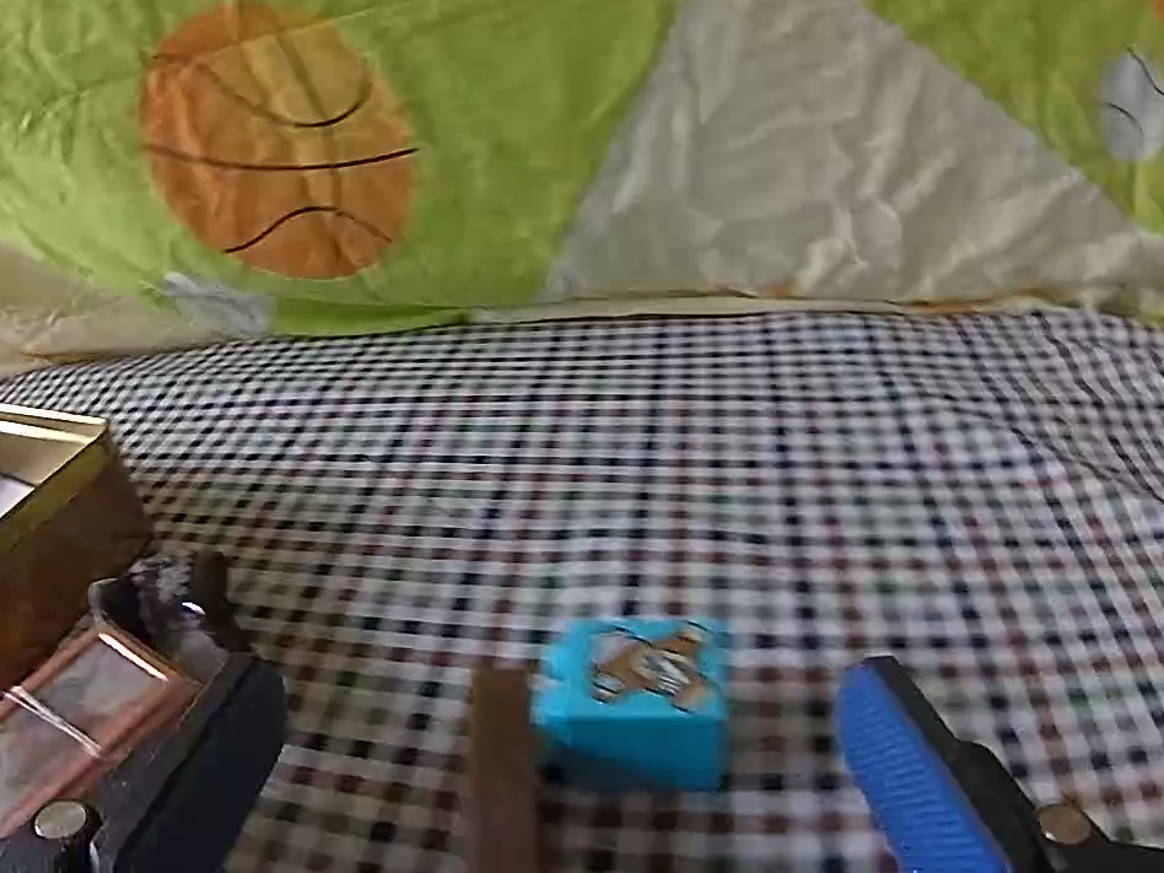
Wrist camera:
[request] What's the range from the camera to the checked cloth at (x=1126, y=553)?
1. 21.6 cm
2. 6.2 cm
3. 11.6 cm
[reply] 1
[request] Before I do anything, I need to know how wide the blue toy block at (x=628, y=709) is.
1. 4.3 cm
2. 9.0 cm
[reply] 1
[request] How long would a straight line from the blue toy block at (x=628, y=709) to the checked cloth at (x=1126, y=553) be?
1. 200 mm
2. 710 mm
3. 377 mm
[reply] 1
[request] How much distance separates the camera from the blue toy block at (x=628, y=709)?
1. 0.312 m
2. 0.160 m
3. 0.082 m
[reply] 2
